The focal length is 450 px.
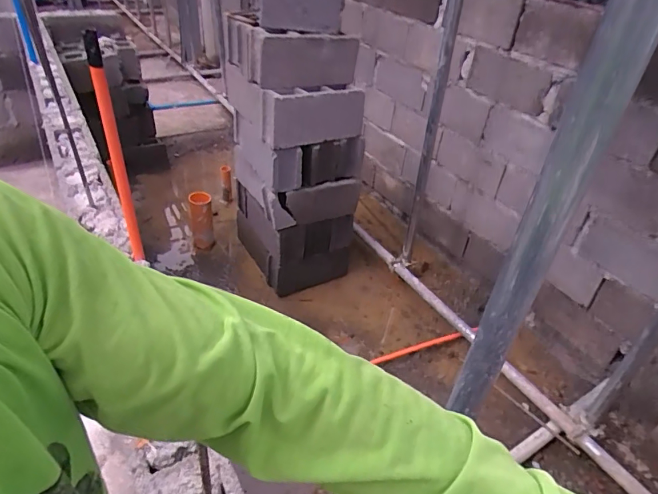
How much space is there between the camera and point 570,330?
72.03 inches

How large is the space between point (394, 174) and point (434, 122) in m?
0.706

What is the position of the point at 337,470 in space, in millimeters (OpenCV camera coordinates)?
(6, 149, 299)

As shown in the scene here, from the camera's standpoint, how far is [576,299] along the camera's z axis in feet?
5.736

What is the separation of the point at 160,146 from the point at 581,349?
7.872ft

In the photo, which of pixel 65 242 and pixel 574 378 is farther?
pixel 574 378

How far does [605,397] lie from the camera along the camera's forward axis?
1.482 metres

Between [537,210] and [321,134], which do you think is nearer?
[537,210]

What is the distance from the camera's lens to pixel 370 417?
0.983ft

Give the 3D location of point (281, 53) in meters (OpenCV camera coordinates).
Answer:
(-0.155, -0.630, 1.463)

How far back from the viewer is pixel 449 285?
7.569 feet

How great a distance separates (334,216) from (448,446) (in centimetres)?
162.7

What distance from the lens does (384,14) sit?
209.2cm

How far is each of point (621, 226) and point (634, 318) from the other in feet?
1.108

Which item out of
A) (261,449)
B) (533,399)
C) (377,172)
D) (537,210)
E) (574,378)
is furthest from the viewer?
(377,172)

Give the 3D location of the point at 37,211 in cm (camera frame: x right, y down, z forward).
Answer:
(-15.6, -1.9, 24.0)

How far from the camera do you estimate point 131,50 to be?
228.5 cm

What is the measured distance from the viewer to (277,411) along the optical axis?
0.971ft

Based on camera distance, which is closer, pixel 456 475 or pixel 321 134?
pixel 456 475

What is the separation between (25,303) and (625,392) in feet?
6.596

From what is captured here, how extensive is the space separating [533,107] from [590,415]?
1096 mm

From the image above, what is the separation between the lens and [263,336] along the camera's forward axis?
0.994 ft

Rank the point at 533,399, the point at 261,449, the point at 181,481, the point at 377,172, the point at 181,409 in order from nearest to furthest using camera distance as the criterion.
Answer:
the point at 181,409 → the point at 261,449 → the point at 181,481 → the point at 533,399 → the point at 377,172
